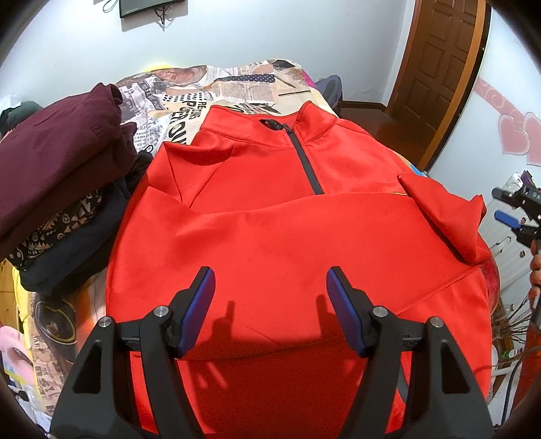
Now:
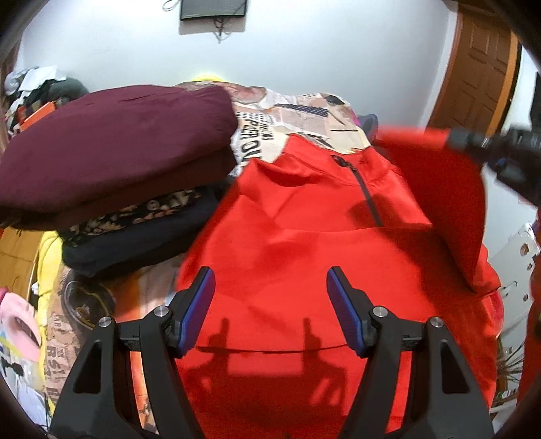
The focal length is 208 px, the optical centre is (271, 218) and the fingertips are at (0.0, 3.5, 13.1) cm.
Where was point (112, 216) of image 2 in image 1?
[41, 236]
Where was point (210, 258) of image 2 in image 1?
[124, 260]
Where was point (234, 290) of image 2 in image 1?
[147, 290]
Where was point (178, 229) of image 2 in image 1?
[100, 235]
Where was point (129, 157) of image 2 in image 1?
[27, 183]
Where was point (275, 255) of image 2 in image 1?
[192, 245]
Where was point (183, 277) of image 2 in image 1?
[109, 282]
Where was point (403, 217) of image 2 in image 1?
[352, 178]
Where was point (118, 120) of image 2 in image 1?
[25, 146]
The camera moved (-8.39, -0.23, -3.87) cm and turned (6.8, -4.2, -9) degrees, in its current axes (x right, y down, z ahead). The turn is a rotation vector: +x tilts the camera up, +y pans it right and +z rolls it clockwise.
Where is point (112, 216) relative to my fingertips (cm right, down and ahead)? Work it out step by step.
Match in image 1: (41, 236)
Lens distortion: too large to triangulate
Depth by eye ≈ 18.3 cm
Right of the camera ≈ -17.8 cm
Down from the camera ≈ -0.2 cm
From the fingertips = (right, down, depth) - fingertips = (-17.8, -0.2, 18.3) - (0.0, 3.5, 13.1) = (-17.8, -3.7, 5.2) cm
Between the fingers? no
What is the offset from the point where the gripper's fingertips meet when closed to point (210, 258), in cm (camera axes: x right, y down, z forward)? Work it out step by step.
Match in image 1: (124, 260)
Lens distortion: too large to triangulate
Depth by eye ≈ 22.4 cm
Right of the camera ≈ -6.8 cm
Down from the camera ≈ 4.6 cm
From the fingertips = (right, down, depth) - fingertips = (-6.8, 4.6, 22.4) - (0.0, 3.5, 13.1) = (-6.8, 1.1, 9.3) cm
Between the fingers? no
